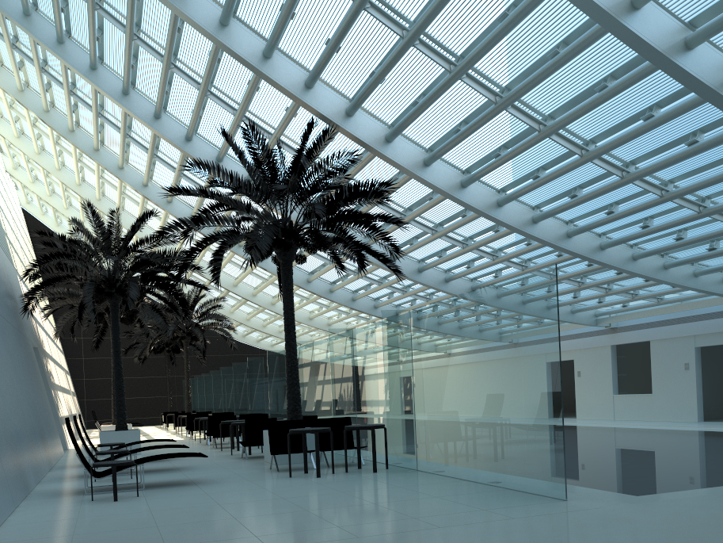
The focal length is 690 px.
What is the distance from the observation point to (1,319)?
13685mm

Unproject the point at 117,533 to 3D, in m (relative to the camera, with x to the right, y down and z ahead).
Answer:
(-2.48, 2.62, 6.65)

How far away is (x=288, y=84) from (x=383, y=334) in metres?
5.96

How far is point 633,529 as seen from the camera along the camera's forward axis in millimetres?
5753

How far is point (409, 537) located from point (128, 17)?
13780 mm

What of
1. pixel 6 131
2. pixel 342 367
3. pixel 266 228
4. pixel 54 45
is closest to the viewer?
pixel 266 228

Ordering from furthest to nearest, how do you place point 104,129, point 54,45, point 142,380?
point 142,380, point 104,129, point 54,45

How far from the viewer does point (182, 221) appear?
13.8 metres

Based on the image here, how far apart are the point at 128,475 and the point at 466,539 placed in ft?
28.3

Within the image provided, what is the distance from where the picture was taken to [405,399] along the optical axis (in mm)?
11136

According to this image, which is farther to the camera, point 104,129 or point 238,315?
point 238,315

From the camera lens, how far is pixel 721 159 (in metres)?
12.6

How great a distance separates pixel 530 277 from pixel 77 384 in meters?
37.7

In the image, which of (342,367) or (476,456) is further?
(342,367)

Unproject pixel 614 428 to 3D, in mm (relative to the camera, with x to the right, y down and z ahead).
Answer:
(7477, 4584, 19937)

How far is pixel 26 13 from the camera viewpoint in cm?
1894

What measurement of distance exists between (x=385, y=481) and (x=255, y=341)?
34947 mm

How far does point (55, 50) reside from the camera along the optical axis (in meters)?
19.1

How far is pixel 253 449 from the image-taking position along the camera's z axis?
17.3m

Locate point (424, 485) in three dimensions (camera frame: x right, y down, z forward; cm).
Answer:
(87, 291, 915)

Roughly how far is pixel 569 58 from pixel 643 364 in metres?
18.6

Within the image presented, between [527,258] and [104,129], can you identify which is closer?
[527,258]

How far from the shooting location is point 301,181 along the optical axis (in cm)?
1473
